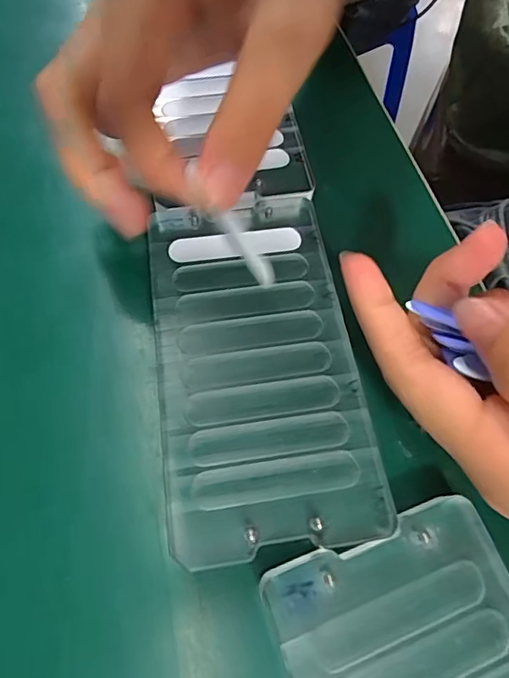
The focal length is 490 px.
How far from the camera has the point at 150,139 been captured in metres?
0.13

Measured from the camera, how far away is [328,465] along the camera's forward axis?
0.17 metres

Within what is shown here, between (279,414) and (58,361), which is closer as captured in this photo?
(279,414)

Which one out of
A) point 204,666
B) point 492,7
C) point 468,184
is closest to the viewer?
point 204,666

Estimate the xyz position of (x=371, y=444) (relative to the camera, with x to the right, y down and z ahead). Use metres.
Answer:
(0.037, 0.031, 0.167)

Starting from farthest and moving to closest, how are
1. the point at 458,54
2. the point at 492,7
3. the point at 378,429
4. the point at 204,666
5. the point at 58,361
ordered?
the point at 458,54 > the point at 492,7 > the point at 58,361 > the point at 378,429 > the point at 204,666

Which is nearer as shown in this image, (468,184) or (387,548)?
(387,548)

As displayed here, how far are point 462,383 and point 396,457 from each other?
4.6 cm

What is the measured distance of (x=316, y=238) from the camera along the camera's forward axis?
191 millimetres

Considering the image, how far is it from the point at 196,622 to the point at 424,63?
86.8 centimetres

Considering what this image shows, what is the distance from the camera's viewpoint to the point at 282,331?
0.18 metres

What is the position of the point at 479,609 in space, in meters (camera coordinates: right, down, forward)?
(0.062, 0.072, 0.156)

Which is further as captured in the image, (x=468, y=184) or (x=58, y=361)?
(x=468, y=184)

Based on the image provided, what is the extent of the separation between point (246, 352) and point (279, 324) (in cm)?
1.6

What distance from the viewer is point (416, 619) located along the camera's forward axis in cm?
15.6

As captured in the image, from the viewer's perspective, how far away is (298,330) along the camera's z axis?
0.18 m

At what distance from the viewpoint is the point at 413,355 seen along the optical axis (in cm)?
14.9

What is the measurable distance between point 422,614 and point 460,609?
11 millimetres

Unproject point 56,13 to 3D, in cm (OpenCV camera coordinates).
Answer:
(-11.1, -18.1, 23.8)

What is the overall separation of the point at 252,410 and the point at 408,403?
0.164ft

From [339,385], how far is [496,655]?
8.0 cm

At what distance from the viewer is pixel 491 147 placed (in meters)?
0.49

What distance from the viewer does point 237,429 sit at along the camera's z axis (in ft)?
0.55
